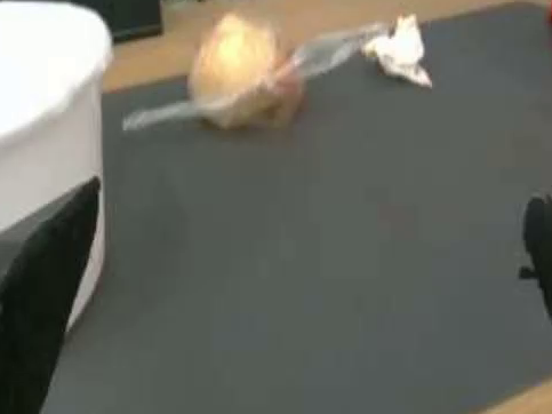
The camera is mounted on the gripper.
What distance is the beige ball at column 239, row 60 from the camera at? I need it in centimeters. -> approx. 41.8 centimeters
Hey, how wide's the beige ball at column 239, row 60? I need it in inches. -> approx. 3.3 inches
